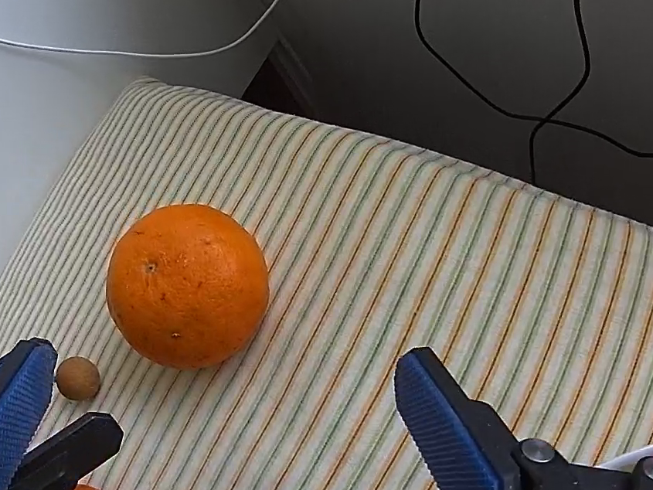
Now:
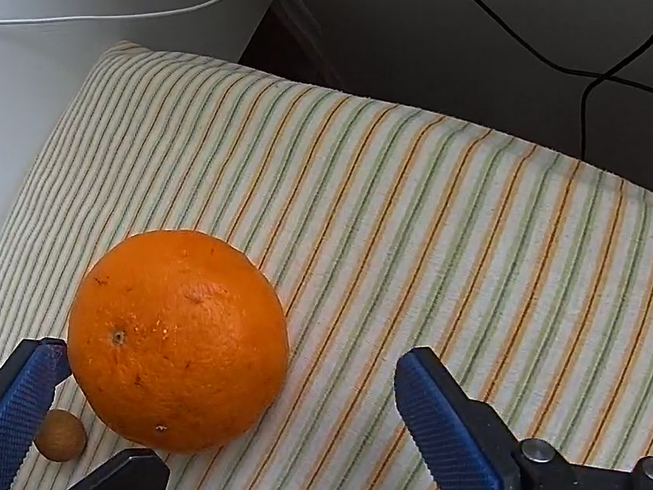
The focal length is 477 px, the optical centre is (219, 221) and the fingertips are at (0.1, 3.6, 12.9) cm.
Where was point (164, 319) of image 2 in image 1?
[185, 253]
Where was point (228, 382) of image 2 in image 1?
[226, 299]
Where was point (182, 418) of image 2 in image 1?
[192, 326]
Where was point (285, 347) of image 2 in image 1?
[266, 286]
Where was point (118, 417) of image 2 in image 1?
[143, 330]
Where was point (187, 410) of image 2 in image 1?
[196, 319]
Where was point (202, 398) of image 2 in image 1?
[208, 310]
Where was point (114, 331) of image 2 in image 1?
[148, 264]
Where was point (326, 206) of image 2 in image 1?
[299, 201]
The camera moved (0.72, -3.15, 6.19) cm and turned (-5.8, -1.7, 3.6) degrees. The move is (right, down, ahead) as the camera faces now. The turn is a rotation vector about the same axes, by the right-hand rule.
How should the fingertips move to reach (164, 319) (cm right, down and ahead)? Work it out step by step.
Same point in image 1: (185, 253)
Lens distortion: small
Corrected for the turn = (185, 253) rotated by (5.8, 1.7, -3.6) degrees = (200, 206)
Disparity in y = 206 − 319 = -113 px
Pixels from centre = 206 − 221 = -15 px
Depth = (focal length × move down − pixels from centre × move ahead) / disparity = (477 × (-3.15) − (-15) × 6.19) / (-113) = (-1502.55 − (-92.85)) / (-113) = -1409.7 / (-113) = 12.5 cm
Right of the camera = (x − centre x) × depth / focal length = (164 − 219) × 12.5 / 477 = -1.4 cm
Down from the camera = (y − centre y) × depth / focal length = (319 − 221) × 12.5 / 477 = 2.6 cm
From the fingertips = (right, down, depth) − fingertips = (-1.4, 2.6, 12.5) − (0.1, 3.6, 12.9) = (-1.5, -1.0, -0.4) cm
If I closed now, would that point be between the fingertips? maybe
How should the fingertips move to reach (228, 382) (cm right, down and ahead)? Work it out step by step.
Same point in image 1: (226, 299)
Lens distortion: small
Corrected for the turn = (226, 299) rotated by (5.8, 1.7, -3.6) degrees = (243, 249)
Disparity in y = 249 − 382 = -133 px
Pixels from centre = 249 − 221 = 28 px
Depth = (focal length × move down − pixels from centre × move ahead) / disparity = (477 × (-3.15) − 28 × 6.19) / (-133) = (-1502.55 − 173.32) / (-133) = -1675.87 / (-133) = 12.6 cm
Right of the camera ≈ 0.2 cm
Down from the camera ≈ 4.4 cm
From the fingertips = (right, down, depth) − fingertips = (0.2, 4.4, 12.6) − (0.1, 3.6, 12.9) = (0.1, 0.8, -0.3) cm
If I closed now, would that point be between the fingertips? yes
